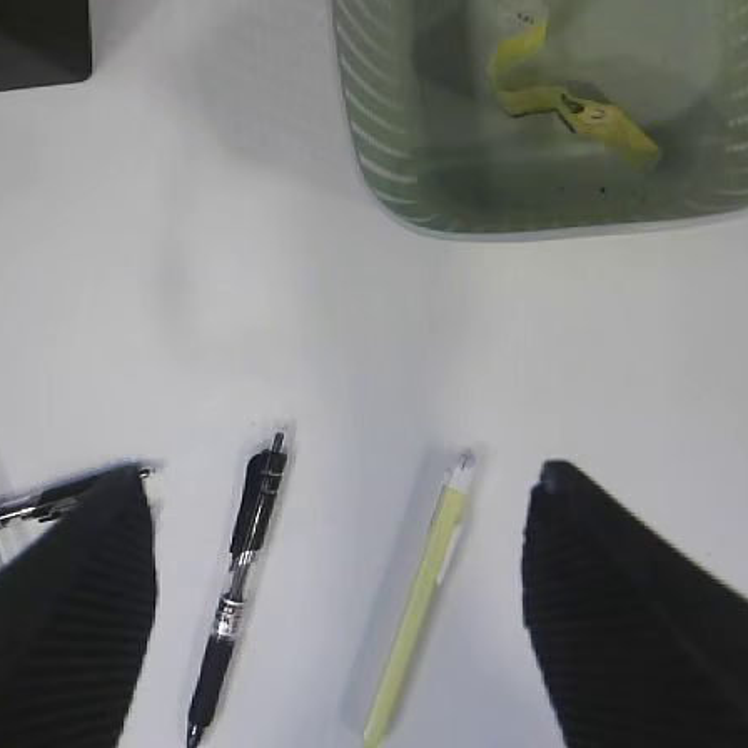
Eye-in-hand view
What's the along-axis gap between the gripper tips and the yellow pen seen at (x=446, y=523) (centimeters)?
Around 17.0 cm forward.
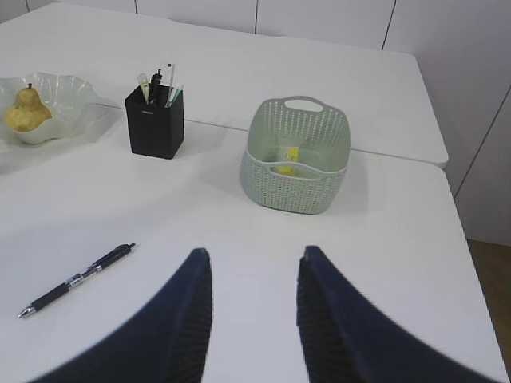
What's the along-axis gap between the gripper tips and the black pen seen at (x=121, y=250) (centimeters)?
Around 32.5 cm forward.
